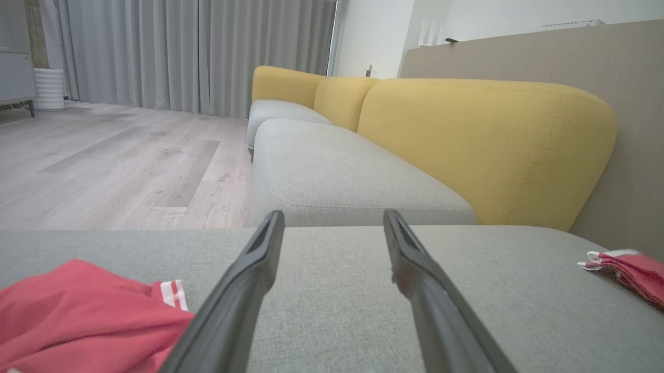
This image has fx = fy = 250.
Tell me the distance from the viewpoint to point (116, 28). Use feet. A rough figure will do. Reply in plain English.
From where the picture was taken, point (116, 28) is about 8 feet away.

Who is nearer to the camera, the wooden floor at pixel (104, 166) or the crumpled garment at pixel (78, 316)? Reply in plain English.
Looking at the wooden floor at pixel (104, 166) and the crumpled garment at pixel (78, 316), what sits nearer the lens is the crumpled garment.

I need the actual distance from the wooden floor at pixel (104, 166) to the crumpled garment at pixel (78, 316), not the on-screen one. Use feet. A rough figure will do. Reply in plain English.
The actual distance between the wooden floor at pixel (104, 166) and the crumpled garment at pixel (78, 316) is close to 5 feet.

Find how much deeper point (293, 29) is than point (60, 171) in this image. Use feet. A rough figure will do. Reply in plain English.
The distance from the camera to point (293, 29) minus the distance to point (60, 171) comes out to 6 feet.

At what distance from the camera does point (187, 97) appear (feet)? A rough figure will do. Reply in plain English.
Judging by eye, point (187, 97) is 10 feet from the camera.

